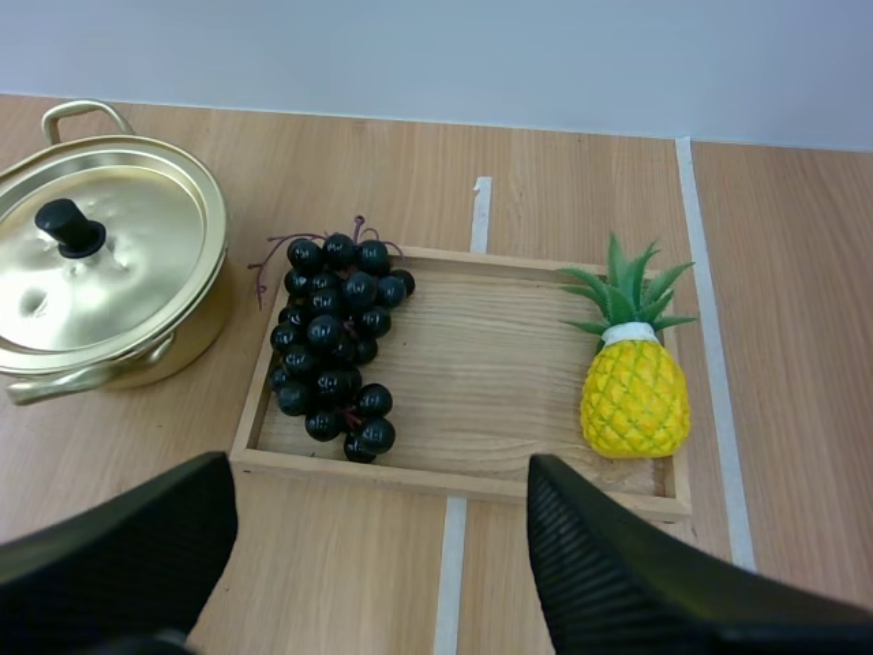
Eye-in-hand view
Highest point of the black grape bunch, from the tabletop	64 mm.
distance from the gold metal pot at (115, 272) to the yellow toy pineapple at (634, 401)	298 mm.
